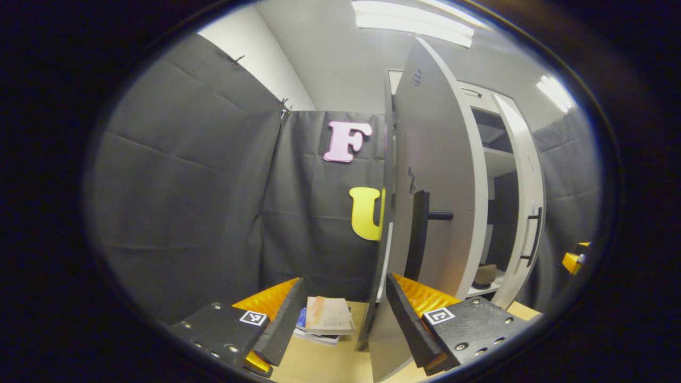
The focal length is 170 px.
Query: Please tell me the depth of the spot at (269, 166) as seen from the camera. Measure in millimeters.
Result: 1123mm.
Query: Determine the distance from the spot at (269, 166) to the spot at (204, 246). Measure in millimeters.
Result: 752mm.
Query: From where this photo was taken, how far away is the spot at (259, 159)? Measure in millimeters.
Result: 1016mm.
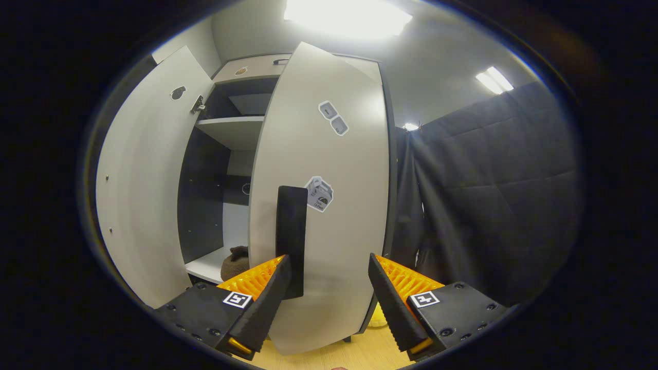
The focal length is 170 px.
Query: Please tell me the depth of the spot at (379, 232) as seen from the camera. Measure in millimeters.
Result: 268mm.
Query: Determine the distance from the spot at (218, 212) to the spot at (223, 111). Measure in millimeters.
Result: 417mm.
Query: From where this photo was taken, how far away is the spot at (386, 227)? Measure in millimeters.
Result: 274mm.
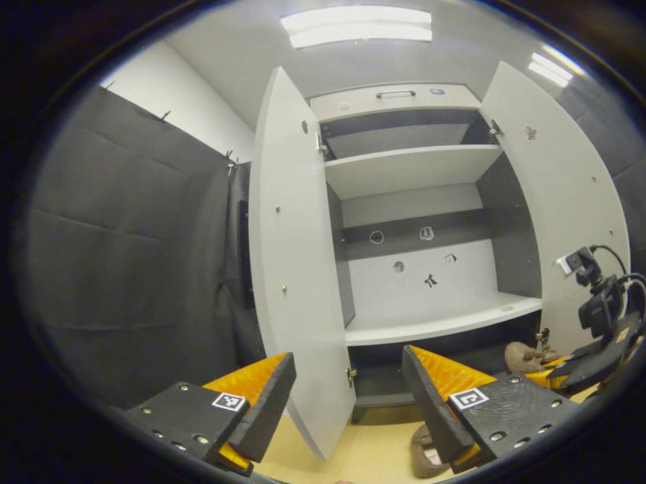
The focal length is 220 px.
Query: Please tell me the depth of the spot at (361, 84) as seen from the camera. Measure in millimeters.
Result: 547mm.
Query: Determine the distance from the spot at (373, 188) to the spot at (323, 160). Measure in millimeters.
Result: 227mm.
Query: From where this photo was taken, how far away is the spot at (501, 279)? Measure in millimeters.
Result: 495mm.
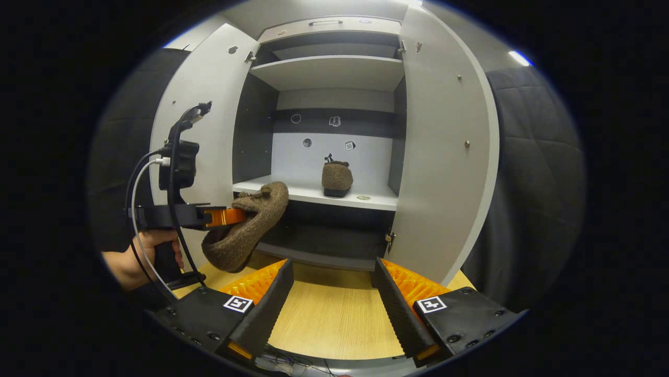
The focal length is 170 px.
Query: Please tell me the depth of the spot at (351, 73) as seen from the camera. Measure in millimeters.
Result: 418mm.
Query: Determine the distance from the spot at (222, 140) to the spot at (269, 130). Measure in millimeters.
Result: 285mm.
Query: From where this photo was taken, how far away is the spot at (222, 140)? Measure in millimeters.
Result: 361mm.
